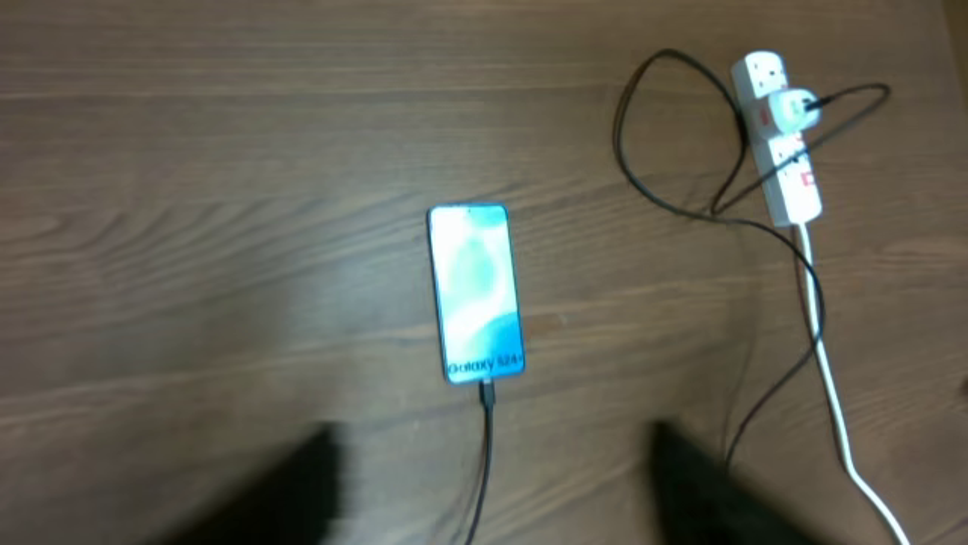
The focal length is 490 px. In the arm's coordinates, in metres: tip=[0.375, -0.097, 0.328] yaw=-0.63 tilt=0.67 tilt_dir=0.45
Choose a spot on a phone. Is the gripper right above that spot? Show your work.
Phone: pixel (478, 317)
Going straight down, the gripper lands at: (342, 361)
Gap right in the picture ≈ 0.116 m
Gap up in the picture ≈ 0.039 m
Picture right, in the arm's axes = (cos(yaw), sin(yaw)) = (cos(-0.63), sin(-0.63)) = (0.808, -0.589)
Picture up, in the arm's axes = (-sin(yaw), cos(yaw)) = (0.589, 0.808)
Move = gap right × picture right + gap up × picture up = 0.116 × (0.808, -0.589) + 0.039 × (0.589, 0.808) = (0.117, -0.037) m
Goal = tip + move = (0.375, -0.097) + (0.117, -0.037) = (0.492, -0.134) m
Distance to move = √(0.117² + (-0.037)²) = 0.123 m
Lined up (within 0.02 m)? 0.123 ≥ 0.02, so no
